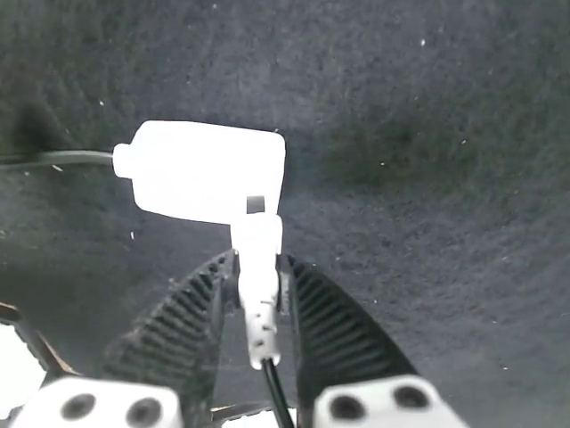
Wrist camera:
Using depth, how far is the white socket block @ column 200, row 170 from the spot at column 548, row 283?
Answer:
15.7 centimetres
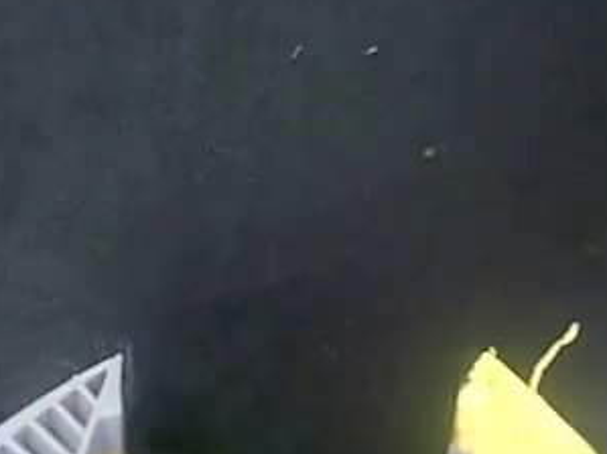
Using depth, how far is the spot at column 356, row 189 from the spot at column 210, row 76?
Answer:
2.8 centimetres
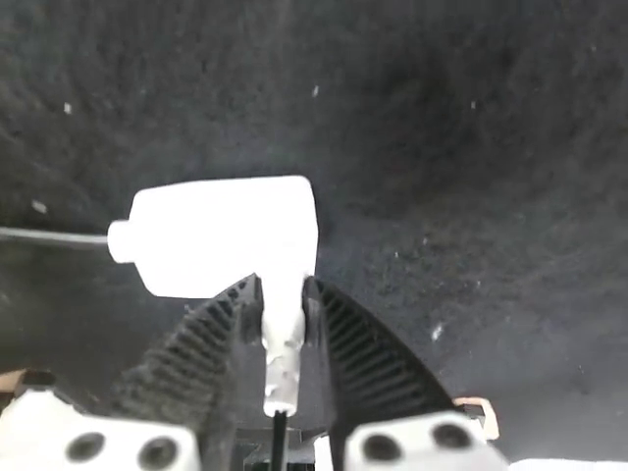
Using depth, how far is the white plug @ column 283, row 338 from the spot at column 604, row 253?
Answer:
11.6 centimetres
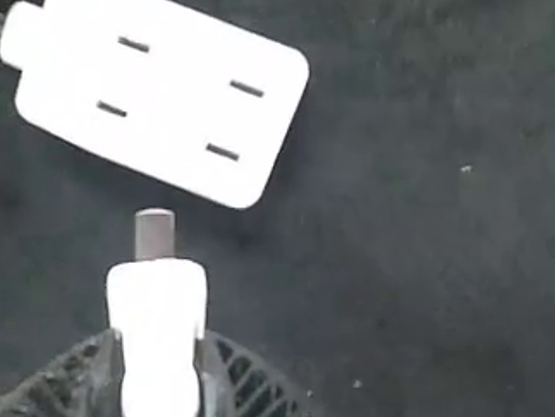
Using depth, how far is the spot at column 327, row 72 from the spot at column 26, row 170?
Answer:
6.3 centimetres
